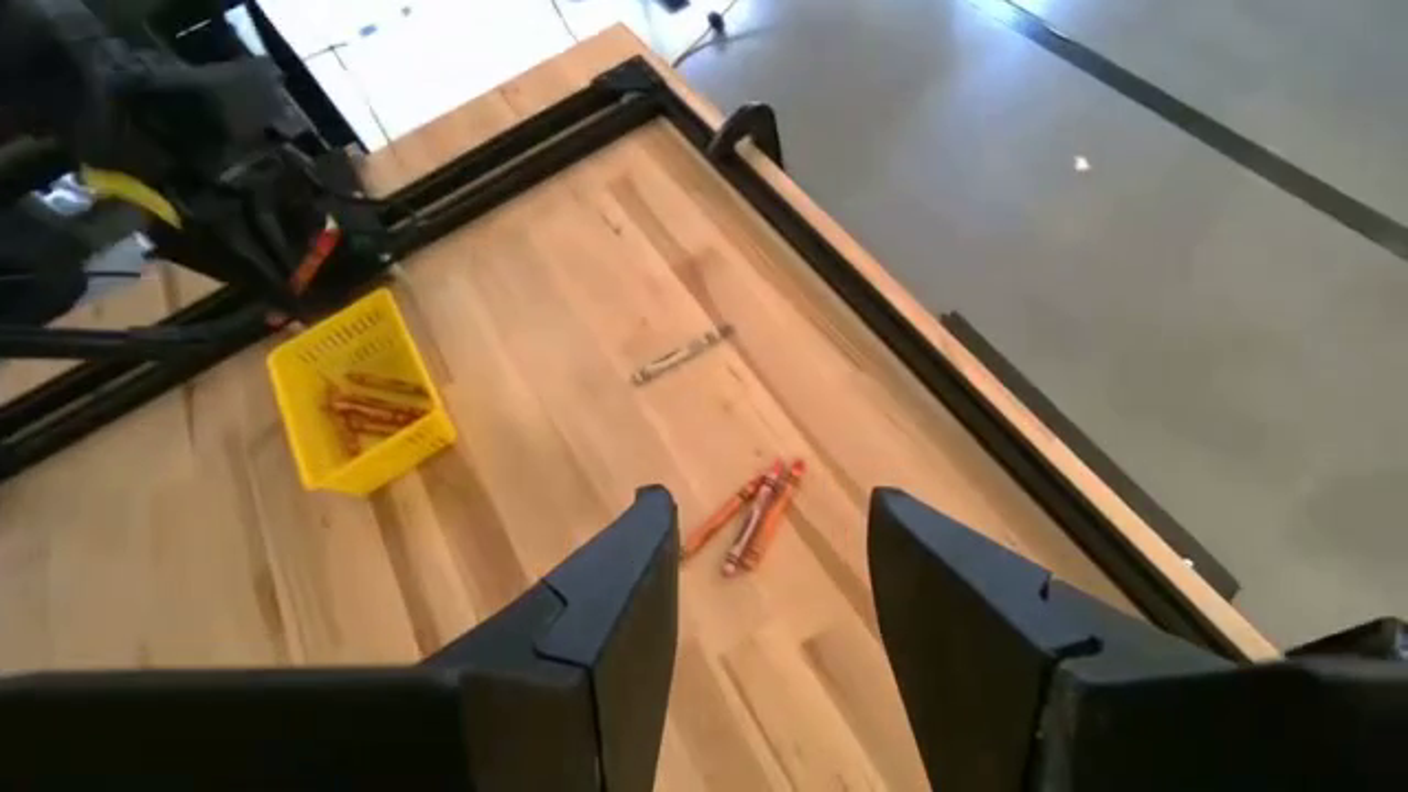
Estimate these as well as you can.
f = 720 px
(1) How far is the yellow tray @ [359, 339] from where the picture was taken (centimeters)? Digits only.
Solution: 61.6
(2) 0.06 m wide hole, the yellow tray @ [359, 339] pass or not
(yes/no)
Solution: No.
